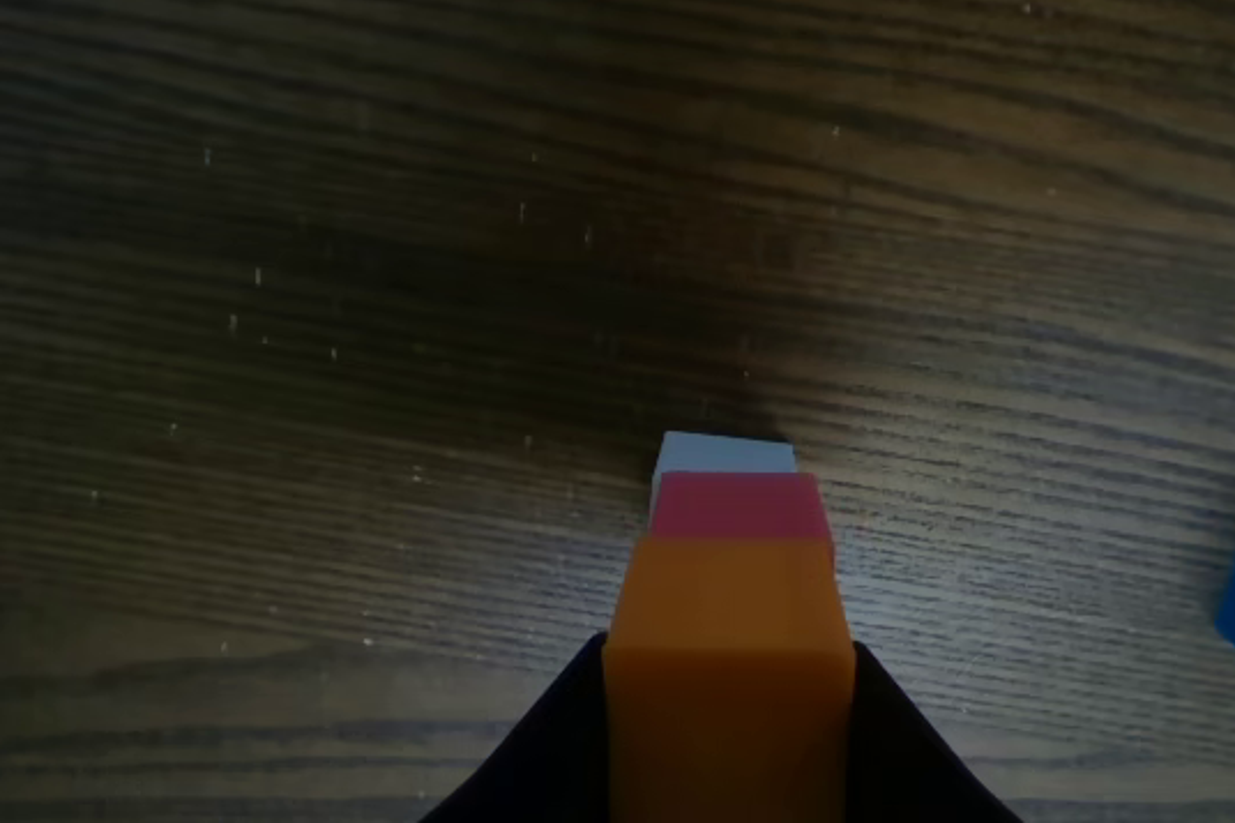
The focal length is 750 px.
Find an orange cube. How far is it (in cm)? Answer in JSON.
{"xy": [726, 653], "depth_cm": 7.9}
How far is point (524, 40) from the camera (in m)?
0.14
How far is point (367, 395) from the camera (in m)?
0.15
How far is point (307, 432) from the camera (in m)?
0.15
